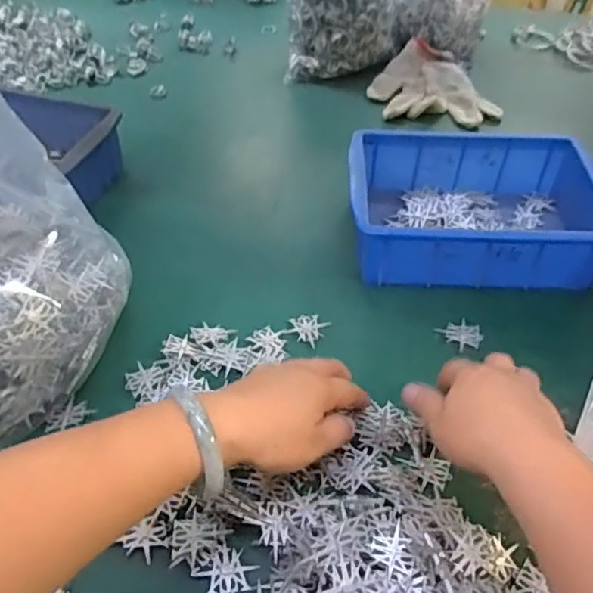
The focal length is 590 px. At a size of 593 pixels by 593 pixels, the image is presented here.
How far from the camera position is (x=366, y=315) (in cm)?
54.3

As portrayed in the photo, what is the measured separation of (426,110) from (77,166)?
0.448 metres

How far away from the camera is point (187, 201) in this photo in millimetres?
663

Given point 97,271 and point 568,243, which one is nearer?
point 97,271

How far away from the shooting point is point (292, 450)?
1.135 ft

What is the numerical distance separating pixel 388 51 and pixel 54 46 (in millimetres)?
481

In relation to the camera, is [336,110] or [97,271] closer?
[97,271]

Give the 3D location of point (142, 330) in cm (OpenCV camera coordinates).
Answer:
(-13.9, 3.1, 53.0)

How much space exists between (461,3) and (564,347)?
604 millimetres

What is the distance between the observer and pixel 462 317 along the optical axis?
0.535m

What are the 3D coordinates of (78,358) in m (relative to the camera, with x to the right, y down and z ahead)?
(-0.170, 0.049, 0.458)

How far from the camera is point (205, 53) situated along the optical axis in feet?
3.048

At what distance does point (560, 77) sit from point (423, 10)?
231 millimetres

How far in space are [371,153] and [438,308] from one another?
0.197 metres

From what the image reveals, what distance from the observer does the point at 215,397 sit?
1.095 ft

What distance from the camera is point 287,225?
0.637 metres

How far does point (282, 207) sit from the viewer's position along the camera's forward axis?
2.165 feet

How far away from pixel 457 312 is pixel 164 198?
0.342 meters

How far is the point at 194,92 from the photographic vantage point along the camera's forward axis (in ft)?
2.802

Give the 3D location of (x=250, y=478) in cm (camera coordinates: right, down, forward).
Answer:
(-3.3, 13.1, 41.0)

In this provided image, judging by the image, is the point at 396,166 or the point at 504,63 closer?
the point at 396,166

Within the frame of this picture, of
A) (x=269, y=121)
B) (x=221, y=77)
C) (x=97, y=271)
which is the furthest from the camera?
(x=221, y=77)

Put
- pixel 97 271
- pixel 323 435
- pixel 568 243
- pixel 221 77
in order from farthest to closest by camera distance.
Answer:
pixel 221 77, pixel 568 243, pixel 97 271, pixel 323 435
